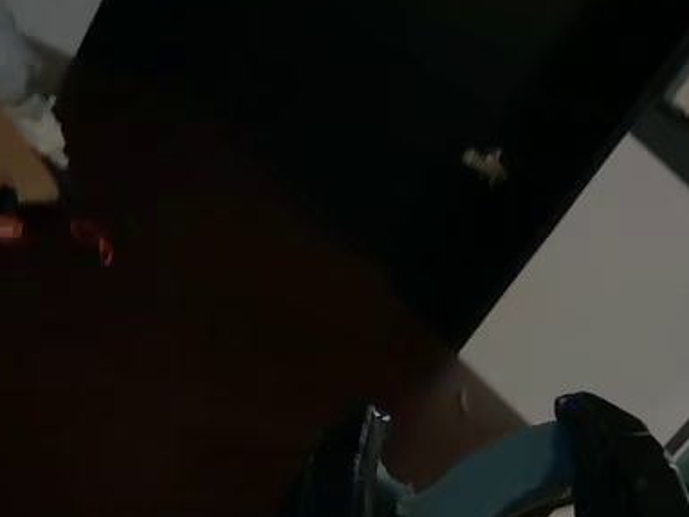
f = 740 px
<question>Of the two, pixel (13, 103) and pixel (13, 236), which is closest to the camera?</question>
<answer>pixel (13, 236)</answer>
<question>What's the range from the camera to pixel (38, 179) (m)?</question>
<answer>0.479</answer>
<question>Do you think pixel (655, 458) or pixel (83, 269) is closer to the camera?</question>
<answer>pixel (655, 458)</answer>
<question>How far away from the viewer does pixel (460, 391) sit (m)?</question>
<answer>0.704</answer>
<question>What's the depth of pixel (475, 481) in this frame (m)?</question>
<answer>0.097</answer>
<question>Q: distance between pixel (460, 391) and pixel (83, 269) (m)?</question>
<answer>0.381</answer>
